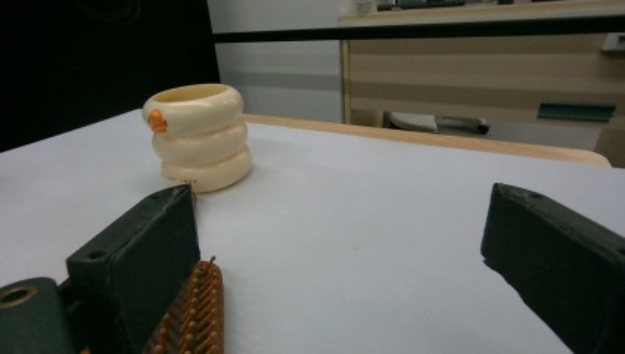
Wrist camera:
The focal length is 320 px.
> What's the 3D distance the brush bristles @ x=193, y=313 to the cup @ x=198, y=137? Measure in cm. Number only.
18.4
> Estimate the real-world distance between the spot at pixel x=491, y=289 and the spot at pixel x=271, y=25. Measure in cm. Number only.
156.3
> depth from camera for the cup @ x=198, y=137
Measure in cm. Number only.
31.5
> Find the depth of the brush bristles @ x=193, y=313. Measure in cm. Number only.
17.9
